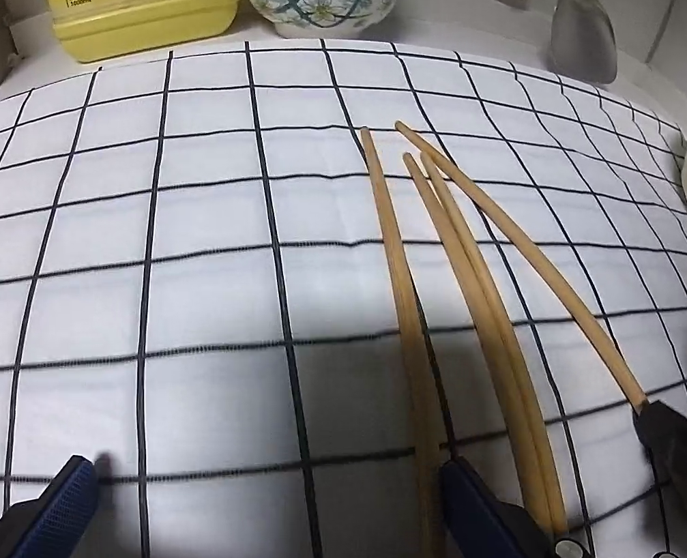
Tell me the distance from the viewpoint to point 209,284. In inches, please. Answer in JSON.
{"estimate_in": 5.5}
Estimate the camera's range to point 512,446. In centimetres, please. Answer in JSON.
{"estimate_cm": 12.0}
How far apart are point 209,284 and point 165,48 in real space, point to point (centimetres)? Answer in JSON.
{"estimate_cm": 23.2}
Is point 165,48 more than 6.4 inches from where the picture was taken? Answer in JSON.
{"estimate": true}
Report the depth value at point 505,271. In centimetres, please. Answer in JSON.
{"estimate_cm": 16.6}
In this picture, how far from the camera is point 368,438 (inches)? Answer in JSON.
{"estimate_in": 4.6}
